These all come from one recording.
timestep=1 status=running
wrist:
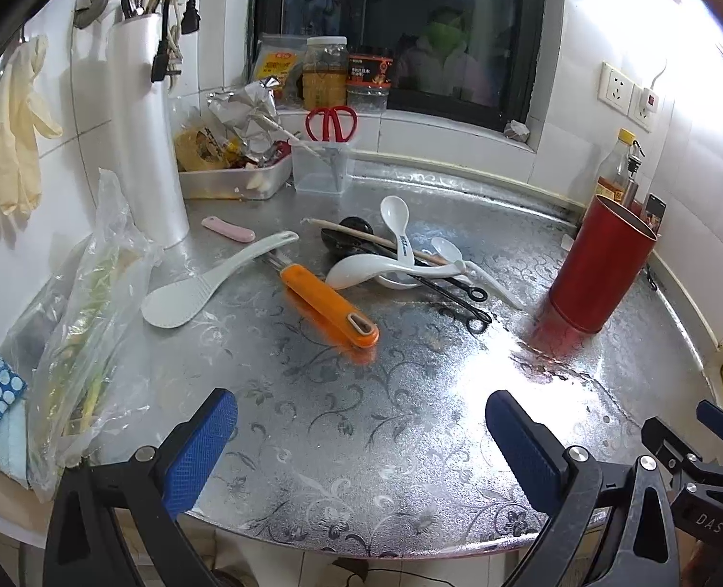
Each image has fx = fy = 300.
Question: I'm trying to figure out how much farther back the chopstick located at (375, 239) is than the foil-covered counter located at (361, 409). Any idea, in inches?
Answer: Just about 5.3 inches.

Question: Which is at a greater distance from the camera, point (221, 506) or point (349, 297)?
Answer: Point (349, 297) is deeper.

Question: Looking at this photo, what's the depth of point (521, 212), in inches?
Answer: Somewhere near 19.4 inches.

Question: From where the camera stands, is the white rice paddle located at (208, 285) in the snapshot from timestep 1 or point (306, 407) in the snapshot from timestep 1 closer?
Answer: Point (306, 407) in the snapshot from timestep 1 is in front.

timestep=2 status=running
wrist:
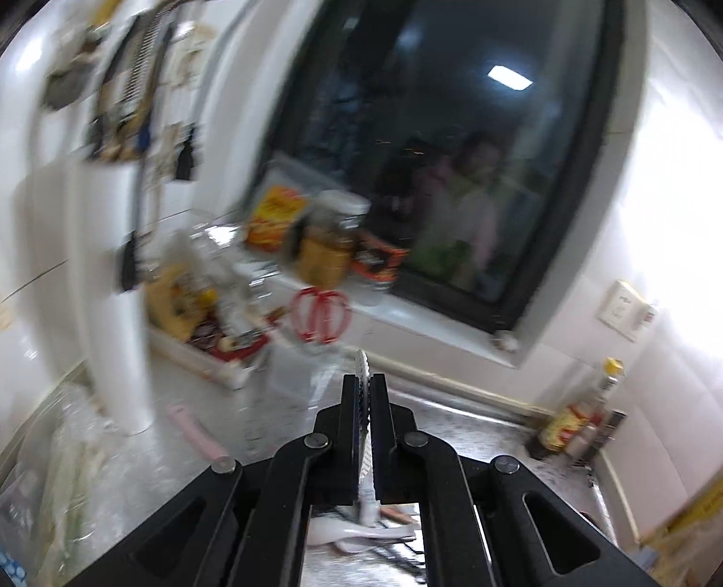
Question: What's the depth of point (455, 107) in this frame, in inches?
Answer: Roughly 17.8 inches.

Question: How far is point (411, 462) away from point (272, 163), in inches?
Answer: My estimate is 21.1 inches.

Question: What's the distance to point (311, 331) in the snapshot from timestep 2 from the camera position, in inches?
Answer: 17.4 inches.

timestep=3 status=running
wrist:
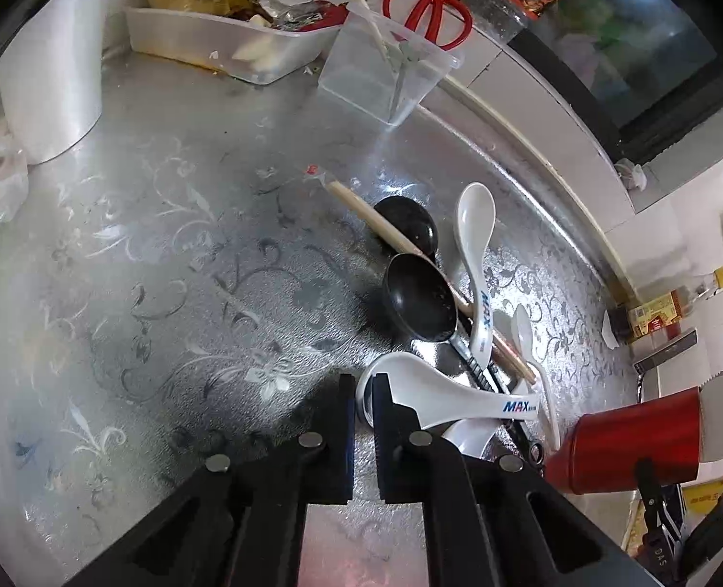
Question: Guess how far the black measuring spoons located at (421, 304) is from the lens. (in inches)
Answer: The camera is 5.8 inches from the black measuring spoons located at (421, 304).

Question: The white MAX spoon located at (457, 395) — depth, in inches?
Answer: Looks like 5.6 inches.

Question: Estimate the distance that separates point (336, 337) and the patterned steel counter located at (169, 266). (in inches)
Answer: It comes to 3.4 inches.

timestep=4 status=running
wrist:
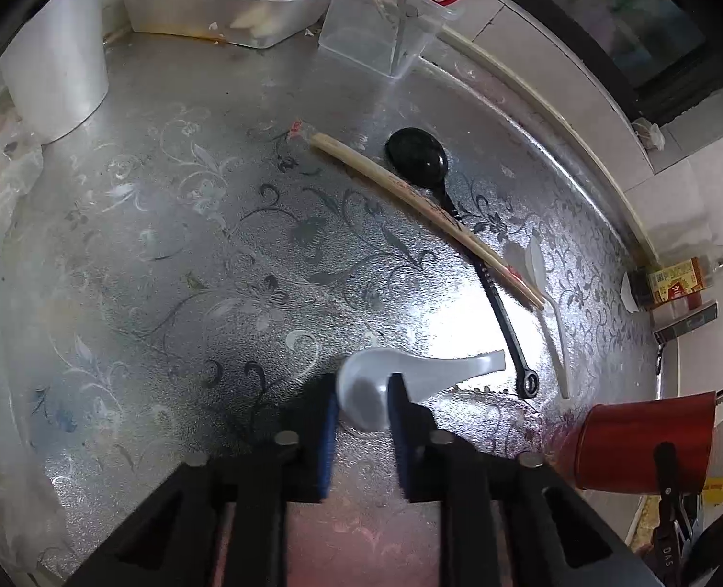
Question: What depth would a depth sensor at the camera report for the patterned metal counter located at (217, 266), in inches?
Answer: That's 4.9 inches.

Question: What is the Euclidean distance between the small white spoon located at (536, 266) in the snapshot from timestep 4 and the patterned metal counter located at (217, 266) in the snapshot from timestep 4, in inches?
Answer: About 8.0 inches apart.

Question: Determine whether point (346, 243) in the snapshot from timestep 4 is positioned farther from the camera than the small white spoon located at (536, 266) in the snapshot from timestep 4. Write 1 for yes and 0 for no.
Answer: 0

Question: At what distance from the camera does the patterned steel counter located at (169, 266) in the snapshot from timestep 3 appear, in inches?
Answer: About 4.5 inches from the camera.

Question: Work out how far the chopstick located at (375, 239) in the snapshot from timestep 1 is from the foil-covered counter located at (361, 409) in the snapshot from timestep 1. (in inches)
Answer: About 7.8 inches.

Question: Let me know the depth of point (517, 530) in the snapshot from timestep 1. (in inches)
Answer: About 5.0 inches from the camera.

